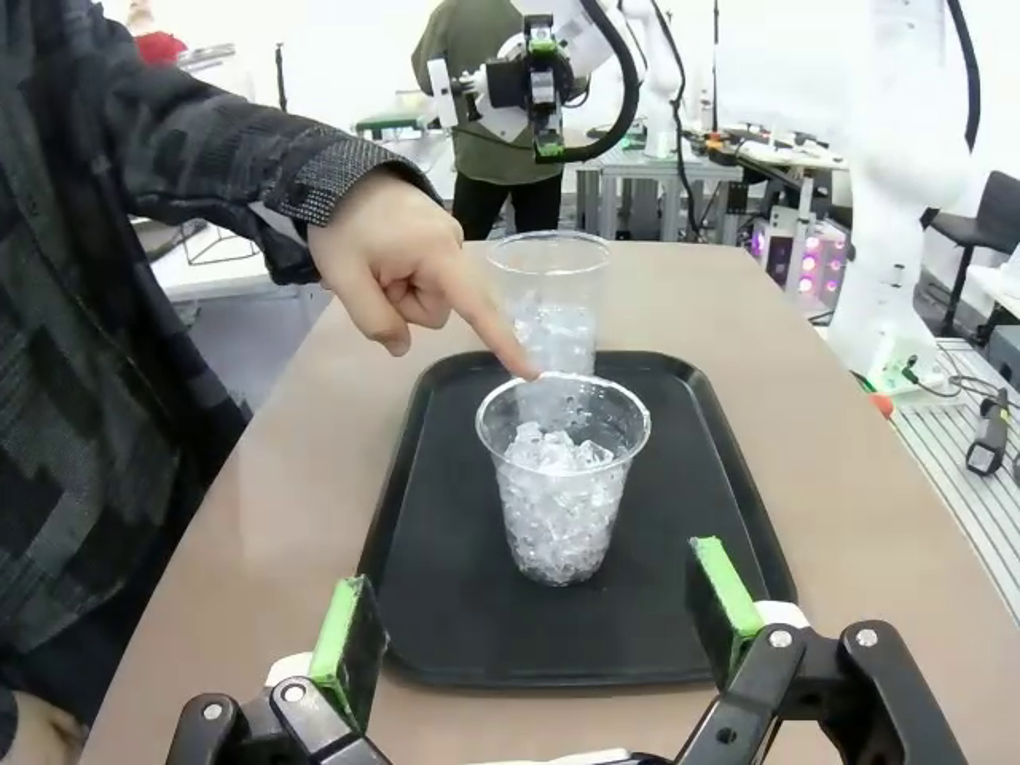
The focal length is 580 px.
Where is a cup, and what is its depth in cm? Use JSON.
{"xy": [547, 482], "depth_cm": 28.1}
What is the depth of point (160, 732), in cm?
24.4
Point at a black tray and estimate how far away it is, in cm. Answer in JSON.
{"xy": [469, 622], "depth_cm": 31.9}
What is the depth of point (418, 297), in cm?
33.1
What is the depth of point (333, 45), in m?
2.860
